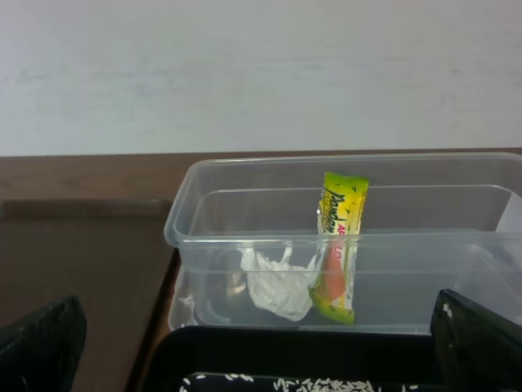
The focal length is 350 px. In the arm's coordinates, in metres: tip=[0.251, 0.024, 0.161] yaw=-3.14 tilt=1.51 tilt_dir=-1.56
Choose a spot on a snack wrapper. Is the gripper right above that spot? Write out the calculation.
Snack wrapper: pixel (345, 191)
Going straight down, the gripper lands: below the picture
Gap right in the picture ≈ 0.079 m
Gap up in the picture ≈ 0.223 m
Picture right, in the arm's axes = (cos(yaw), sin(yaw)) = (cos(-3.14), sin(-3.14)) = (-1.000, -0.002)
Picture up, in the arm's axes = (-sin(yaw), cos(yaw)) = (0.002, -1.000)
Move = gap right * picture right + gap up * picture up = 0.079 * (-1.000, -0.002) + 0.223 * (0.002, -1.000) = (-0.079, -0.223) m
Goal = tip + move = (0.251, 0.024) + (-0.079, -0.223) = (0.172, -0.199) m
Length of the move = sqrt((-0.079)^2 + (-0.223)^2) = 0.237 m
Lined up (within 0.02 m)? 0.237 >= 0.02, so no
